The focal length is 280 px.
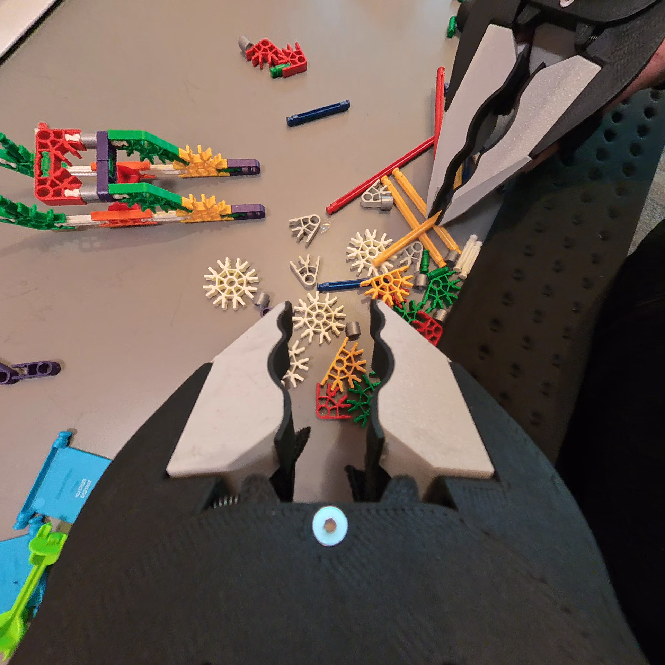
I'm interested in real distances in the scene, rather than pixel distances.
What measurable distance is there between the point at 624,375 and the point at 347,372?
170 mm

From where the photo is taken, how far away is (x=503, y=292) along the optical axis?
0.20 metres

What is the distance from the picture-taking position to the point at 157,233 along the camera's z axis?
205mm

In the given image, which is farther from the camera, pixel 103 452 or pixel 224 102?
pixel 224 102

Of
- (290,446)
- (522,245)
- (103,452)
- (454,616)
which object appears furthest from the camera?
(522,245)

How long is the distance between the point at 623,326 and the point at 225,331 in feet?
0.88

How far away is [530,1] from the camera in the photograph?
14.0 centimetres

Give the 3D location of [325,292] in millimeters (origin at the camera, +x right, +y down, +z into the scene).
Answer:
(-6, -30, 206)

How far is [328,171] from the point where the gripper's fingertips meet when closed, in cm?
13.6

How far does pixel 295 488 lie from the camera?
18.1 cm

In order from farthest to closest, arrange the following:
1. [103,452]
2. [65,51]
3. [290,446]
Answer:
[65,51], [103,452], [290,446]

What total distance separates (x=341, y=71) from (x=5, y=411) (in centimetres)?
35.8

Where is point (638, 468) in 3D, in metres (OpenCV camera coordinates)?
(0.165, 0.073, 0.150)

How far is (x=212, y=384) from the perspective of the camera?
3.31 inches

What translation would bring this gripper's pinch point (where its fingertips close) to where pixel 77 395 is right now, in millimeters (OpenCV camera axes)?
(-166, 56, 30)

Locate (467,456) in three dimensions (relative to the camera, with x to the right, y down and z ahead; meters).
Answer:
(0.031, 0.029, 0.064)

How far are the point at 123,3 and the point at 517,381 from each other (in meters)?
0.44

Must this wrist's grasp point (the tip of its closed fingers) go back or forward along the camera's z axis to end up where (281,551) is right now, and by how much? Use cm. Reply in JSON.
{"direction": "back", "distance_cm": 10.6}

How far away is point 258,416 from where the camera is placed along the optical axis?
7.4 cm

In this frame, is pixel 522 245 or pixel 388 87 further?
pixel 388 87

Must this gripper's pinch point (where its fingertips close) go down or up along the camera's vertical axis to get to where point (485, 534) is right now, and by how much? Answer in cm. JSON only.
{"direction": "down", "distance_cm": 5.0}

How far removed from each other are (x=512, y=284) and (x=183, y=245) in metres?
0.24

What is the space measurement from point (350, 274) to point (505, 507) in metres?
0.17

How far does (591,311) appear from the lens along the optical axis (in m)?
0.20

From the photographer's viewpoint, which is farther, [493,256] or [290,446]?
[493,256]

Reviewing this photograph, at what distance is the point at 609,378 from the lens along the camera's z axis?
179mm

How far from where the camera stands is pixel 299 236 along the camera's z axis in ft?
0.68
